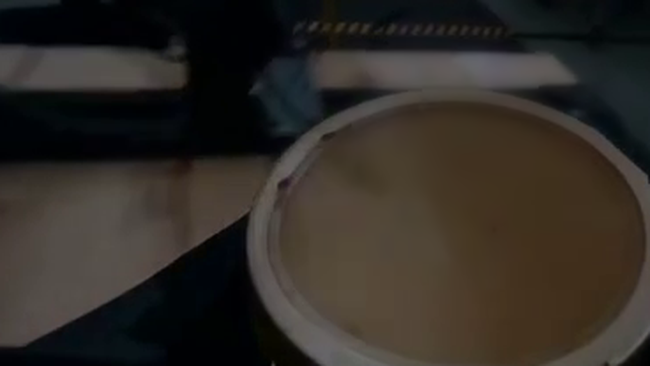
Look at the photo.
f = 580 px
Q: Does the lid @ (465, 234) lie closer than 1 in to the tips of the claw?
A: yes
